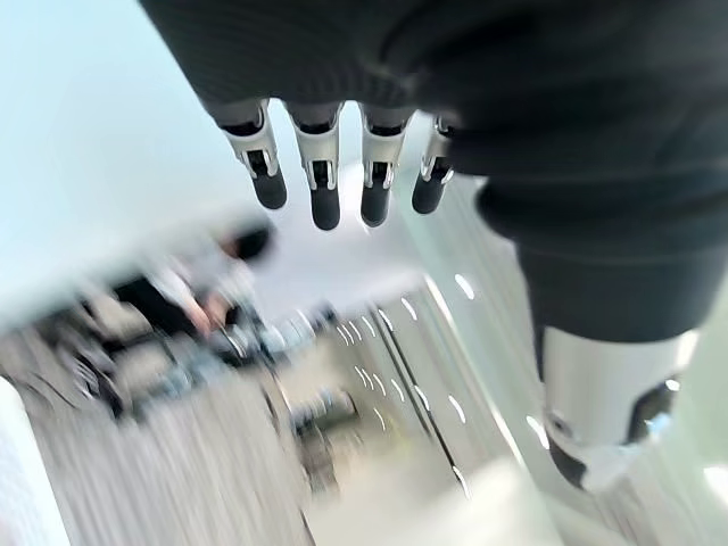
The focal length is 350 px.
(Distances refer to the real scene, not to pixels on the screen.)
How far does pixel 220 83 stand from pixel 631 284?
9.9cm

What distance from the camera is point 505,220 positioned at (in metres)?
0.077

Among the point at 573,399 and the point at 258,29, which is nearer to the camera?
the point at 258,29

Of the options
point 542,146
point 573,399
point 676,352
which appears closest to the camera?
point 542,146

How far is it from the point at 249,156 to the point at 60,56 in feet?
1.123

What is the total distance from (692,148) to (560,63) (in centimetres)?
2.5

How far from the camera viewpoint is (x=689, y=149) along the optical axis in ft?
0.179

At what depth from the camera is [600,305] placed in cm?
8.2

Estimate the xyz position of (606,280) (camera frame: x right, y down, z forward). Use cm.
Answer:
(5.0, -0.3, 7.6)

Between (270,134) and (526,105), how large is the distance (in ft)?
0.360

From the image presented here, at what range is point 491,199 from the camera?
0.077 meters

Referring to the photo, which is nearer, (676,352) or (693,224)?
(693,224)

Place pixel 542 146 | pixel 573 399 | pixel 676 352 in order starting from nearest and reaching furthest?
pixel 542 146 < pixel 676 352 < pixel 573 399

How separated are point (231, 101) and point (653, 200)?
9.2 cm

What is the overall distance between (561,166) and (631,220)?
1.01 inches

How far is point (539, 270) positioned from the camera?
84 mm

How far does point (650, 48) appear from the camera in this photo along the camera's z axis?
4.6 centimetres

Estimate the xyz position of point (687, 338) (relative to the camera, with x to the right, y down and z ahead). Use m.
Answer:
(0.080, 0.011, 0.090)

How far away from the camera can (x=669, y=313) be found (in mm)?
79

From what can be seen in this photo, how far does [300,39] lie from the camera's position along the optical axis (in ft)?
0.207

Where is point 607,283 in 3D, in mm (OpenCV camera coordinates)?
(51, -2, 77)

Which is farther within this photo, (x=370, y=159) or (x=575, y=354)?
(x=370, y=159)

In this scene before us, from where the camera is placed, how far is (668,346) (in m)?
0.089
